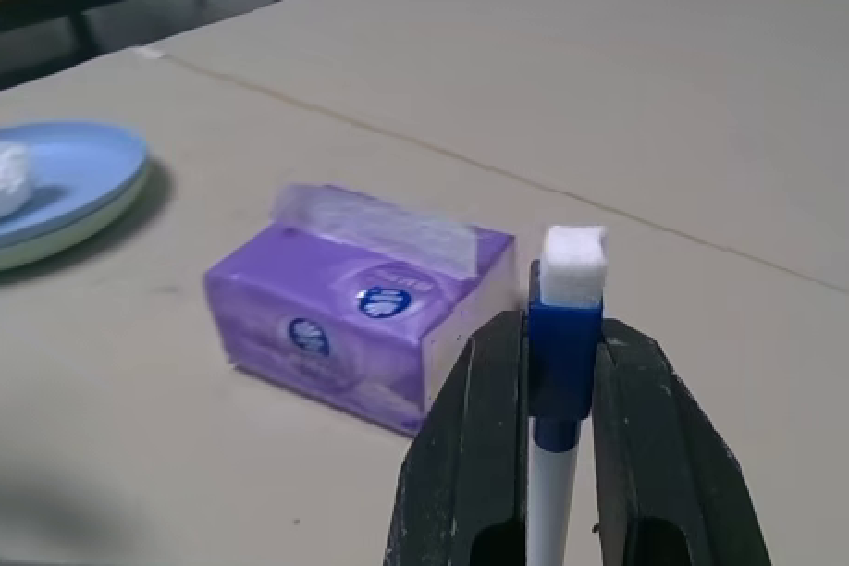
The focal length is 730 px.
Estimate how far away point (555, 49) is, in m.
0.779
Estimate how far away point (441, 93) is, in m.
0.686
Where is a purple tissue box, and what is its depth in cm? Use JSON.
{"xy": [356, 328], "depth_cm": 31.6}
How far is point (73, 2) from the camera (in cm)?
117.8
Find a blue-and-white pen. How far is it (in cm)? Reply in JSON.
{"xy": [566, 300], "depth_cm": 11.9}
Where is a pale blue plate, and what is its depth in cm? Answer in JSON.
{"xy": [86, 161], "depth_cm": 55.4}
